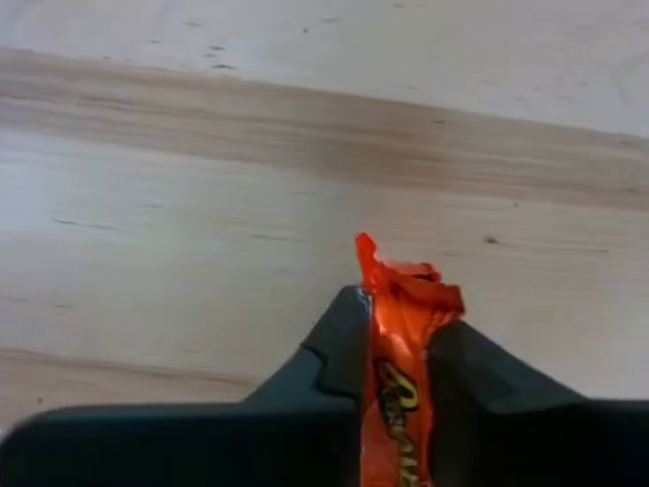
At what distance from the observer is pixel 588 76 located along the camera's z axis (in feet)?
0.294

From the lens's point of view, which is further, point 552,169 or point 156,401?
point 156,401

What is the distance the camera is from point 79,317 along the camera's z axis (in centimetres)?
11.2

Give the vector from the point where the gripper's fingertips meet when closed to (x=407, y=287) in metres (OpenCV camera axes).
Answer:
(-0.002, -0.009, -0.020)

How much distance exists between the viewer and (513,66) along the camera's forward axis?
9.1cm

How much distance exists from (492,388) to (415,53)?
69mm

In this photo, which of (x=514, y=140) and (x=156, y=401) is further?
(x=156, y=401)

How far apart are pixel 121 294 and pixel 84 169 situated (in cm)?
3.0

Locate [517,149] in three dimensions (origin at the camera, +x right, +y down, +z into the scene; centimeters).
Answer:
(4.3, -2.1, 9.4)

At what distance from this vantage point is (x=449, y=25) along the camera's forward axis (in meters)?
0.090

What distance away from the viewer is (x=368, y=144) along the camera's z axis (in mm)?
97

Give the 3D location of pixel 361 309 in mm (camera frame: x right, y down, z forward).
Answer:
(8, 14, 92)

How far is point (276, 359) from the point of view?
0.359ft

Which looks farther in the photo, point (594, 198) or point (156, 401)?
point (156, 401)

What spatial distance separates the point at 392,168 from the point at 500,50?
0.110 ft

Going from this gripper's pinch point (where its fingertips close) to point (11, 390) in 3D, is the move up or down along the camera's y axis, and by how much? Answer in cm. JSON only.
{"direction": "down", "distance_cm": 1.9}

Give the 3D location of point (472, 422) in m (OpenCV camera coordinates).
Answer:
(0.021, 0.025, 0.060)

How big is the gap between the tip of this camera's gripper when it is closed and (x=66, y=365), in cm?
8.4

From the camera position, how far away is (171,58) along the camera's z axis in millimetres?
97

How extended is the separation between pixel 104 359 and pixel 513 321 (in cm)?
10.1

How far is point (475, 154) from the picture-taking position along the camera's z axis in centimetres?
9.5

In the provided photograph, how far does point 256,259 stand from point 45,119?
0.183ft

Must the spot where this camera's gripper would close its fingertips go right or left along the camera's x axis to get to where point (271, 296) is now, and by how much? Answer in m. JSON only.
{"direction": "left", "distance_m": 0.031}

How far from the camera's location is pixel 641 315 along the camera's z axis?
9.9 centimetres

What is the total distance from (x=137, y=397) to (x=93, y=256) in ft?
0.122
